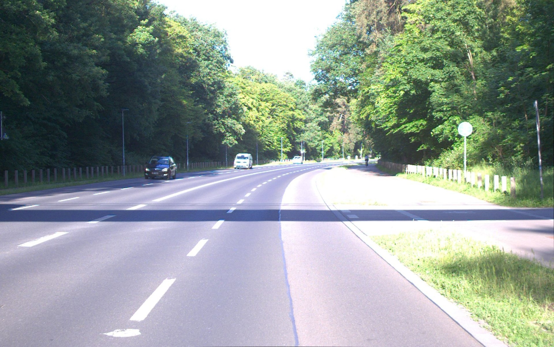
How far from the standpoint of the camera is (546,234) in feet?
65.0

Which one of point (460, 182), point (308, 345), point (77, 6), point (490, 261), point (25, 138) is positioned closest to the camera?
point (308, 345)

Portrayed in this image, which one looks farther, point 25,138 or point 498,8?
point 498,8

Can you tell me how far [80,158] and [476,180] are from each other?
133ft

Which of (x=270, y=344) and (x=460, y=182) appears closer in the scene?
(x=270, y=344)

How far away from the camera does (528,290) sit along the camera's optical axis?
11083 millimetres

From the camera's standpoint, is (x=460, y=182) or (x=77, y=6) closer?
(x=460, y=182)

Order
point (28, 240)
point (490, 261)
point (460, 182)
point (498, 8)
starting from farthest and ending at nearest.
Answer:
point (498, 8), point (460, 182), point (28, 240), point (490, 261)

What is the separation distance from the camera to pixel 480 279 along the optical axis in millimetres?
12471

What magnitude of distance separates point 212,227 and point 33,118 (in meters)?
44.6

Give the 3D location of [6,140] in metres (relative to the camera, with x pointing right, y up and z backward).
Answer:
(-15.60, 1.67, -57.44)

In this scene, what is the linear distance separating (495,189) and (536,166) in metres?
2.28

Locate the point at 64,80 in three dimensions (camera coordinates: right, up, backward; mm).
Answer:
(-11812, 4955, -55360)

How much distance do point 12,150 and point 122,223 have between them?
38087 millimetres

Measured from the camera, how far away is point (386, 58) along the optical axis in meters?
75.3

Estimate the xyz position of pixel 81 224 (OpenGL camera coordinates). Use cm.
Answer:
(-427, -119, -2181)

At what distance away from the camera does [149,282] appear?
12169mm

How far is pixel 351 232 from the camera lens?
68.2 feet

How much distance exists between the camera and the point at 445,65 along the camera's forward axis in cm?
5926

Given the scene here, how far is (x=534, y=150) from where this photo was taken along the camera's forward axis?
43515 millimetres

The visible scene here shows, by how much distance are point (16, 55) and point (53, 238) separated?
33.7 meters

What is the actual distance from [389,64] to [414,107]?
1076cm

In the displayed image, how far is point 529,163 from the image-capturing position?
38502mm
